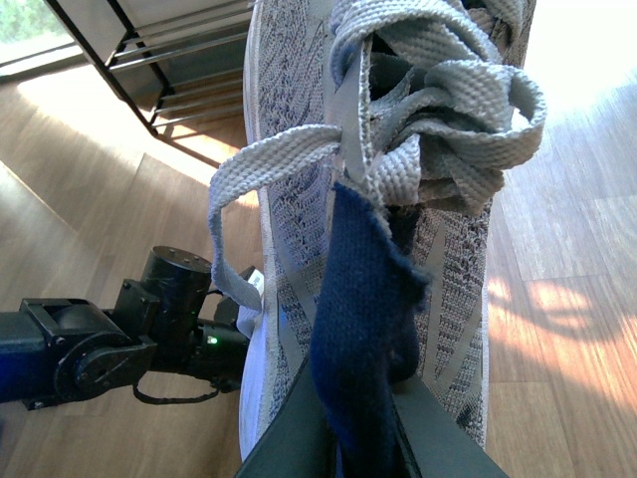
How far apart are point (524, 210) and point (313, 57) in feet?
2.053

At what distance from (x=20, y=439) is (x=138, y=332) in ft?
1.750

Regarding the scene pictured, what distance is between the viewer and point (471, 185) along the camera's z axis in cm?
7.2

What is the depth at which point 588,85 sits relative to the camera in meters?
0.773

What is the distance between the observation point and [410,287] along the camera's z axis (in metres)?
0.061

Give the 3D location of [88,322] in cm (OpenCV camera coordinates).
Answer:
(-18.7, 6.4, 31.9)

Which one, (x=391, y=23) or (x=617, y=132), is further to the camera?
(x=617, y=132)

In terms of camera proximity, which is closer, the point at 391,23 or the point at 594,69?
the point at 391,23

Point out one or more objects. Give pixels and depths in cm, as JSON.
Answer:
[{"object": "lifted sneaker", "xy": [298, 199], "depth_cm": 11.7}]

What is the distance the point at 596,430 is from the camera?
47.2 centimetres

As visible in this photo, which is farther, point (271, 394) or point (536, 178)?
point (536, 178)

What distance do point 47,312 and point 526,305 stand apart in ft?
1.906

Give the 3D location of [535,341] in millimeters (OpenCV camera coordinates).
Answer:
(300, 135, 544)

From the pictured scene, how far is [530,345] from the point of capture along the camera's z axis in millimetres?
543

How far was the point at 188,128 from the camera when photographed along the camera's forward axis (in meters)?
0.970

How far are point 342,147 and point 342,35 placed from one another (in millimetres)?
20

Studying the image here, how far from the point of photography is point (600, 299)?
1.809 ft

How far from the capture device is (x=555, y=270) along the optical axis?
589 mm
